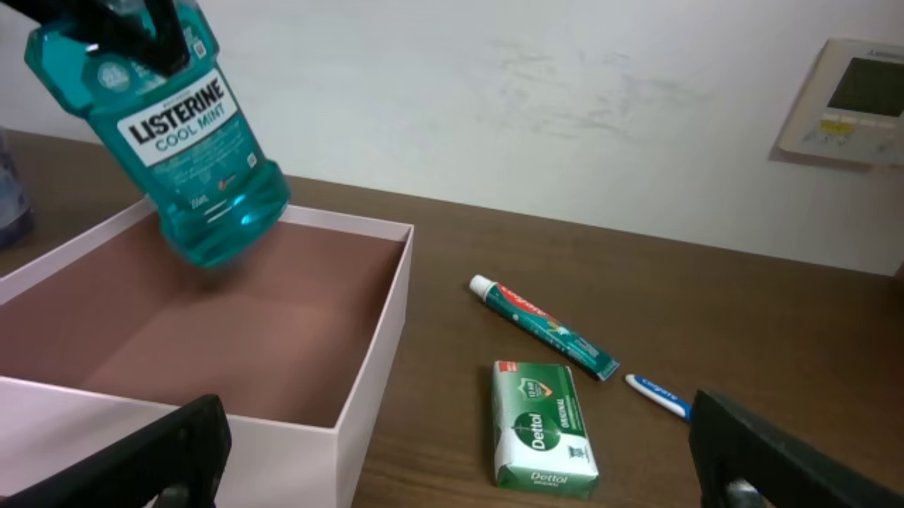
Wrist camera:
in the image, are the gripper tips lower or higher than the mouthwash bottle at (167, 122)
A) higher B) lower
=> B) lower
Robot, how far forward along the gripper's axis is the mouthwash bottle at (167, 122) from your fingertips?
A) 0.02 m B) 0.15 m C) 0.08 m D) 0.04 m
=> B) 0.15 m
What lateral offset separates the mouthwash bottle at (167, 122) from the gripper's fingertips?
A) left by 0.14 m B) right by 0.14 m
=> A) left by 0.14 m
